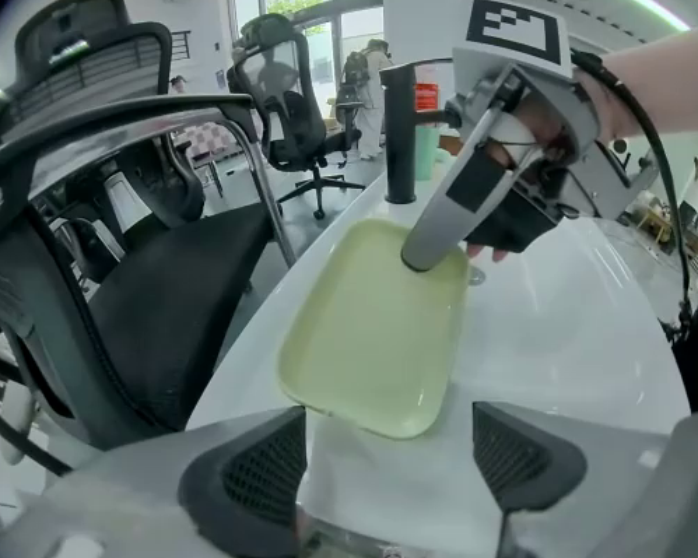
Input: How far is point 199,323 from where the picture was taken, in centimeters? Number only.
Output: 20.4
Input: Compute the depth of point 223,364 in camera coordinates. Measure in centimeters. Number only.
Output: 12.8
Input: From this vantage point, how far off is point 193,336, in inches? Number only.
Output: 7.6
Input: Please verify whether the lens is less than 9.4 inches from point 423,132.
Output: no
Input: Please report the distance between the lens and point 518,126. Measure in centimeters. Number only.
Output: 7.3
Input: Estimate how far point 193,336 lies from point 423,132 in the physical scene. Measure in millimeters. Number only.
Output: 420
